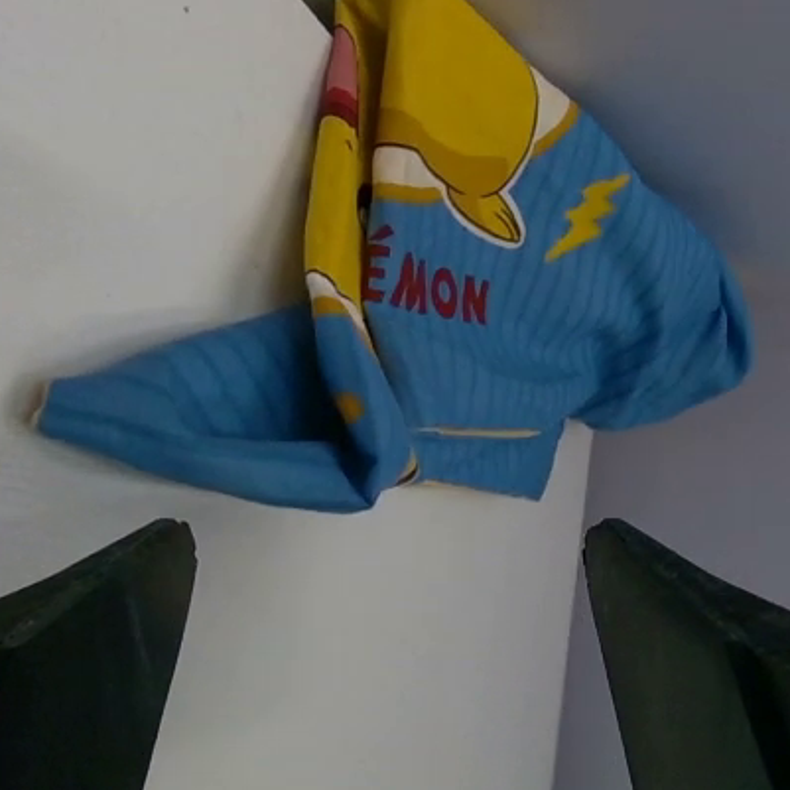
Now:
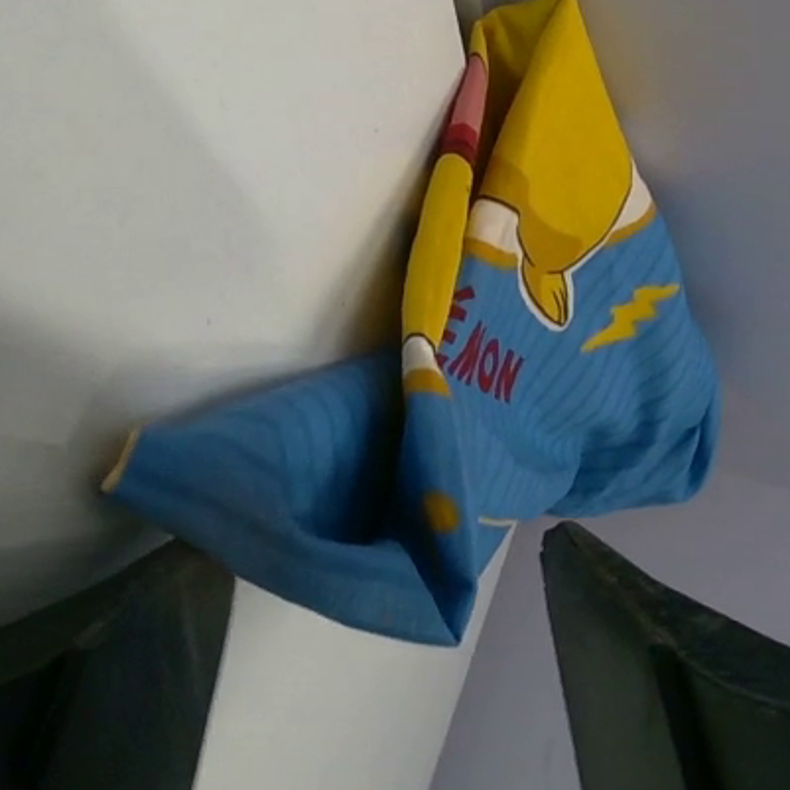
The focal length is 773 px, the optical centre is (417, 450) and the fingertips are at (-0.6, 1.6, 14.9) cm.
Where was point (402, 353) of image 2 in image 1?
[308, 291]
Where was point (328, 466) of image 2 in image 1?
[252, 395]
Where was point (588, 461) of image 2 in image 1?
[612, 368]
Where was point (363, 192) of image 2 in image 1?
[243, 170]
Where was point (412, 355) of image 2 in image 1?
[310, 289]
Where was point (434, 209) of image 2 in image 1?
[319, 168]
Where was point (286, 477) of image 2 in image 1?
[196, 401]
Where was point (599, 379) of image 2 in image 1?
[577, 283]
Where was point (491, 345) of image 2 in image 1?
[441, 274]
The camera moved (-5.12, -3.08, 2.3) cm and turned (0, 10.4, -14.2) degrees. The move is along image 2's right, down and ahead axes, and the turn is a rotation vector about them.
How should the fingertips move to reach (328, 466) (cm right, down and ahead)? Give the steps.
Same point in image 1: (252, 395)
Lens distortion: small
Corrected for the turn = (252, 395) rotated by (0, -10.4, 14.2) degrees = (119, 333)
Disparity in x = 119 - 328 = -209 px
Pixels from centre = 119 - 417 = -298 px
Depth = (focal length * move right - pixels from centre * move ahead) / disparity = (773 * (-5.12) - (-298) * 2.3) / (-209) = (-3957.76 - (-685.4)) / (-209) = -3272.36 / (-209) = 15.7 cm
Right of the camera = (x - centre x) * depth / focal length = (328 - 417) * 15.7 / 773 = -1.8 cm
Down from the camera = (y - centre y) * depth / focal length = (466 - 450) * 15.7 / 773 = 0.3 cm
Offset = (right, down, depth) - fingertips = (-1.8, 0.3, 15.7) - (-0.6, 1.6, 14.9) = (-1.2, -1.3, 0.8) cm
Between the fingers? maybe
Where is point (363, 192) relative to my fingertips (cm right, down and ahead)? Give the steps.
Same point in image 1: (243, 170)
Lens distortion: small
Corrected for the turn = (243, 170) rotated by (0, -10.4, 14.2) degrees = (169, 102)
Disparity in x = 169 - 363 = -194 px
Pixels from centre = 169 - 417 = -248 px
Depth = (focal length * move right - pixels from centre * move ahead) / disparity = (773 * (-5.12) - (-248) * 2.3) / (-194) = (-3957.76 - (-570.4)) / (-194) = -3387.36 / (-194) = 17.5 cm
Right of the camera = (x - centre x) * depth / focal length = (363 - 417) * 17.5 / 773 = -1.2 cm
Down from the camera = (y - centre y) * depth / focal length = (192 - 450) * 17.5 / 773 = -5.8 cm
Offset = (right, down, depth) - fingertips = (-1.2, -5.8, 17.5) - (-0.6, 1.6, 14.9) = (-0.6, -7.4, 2.6) cm
Between the fingers? no
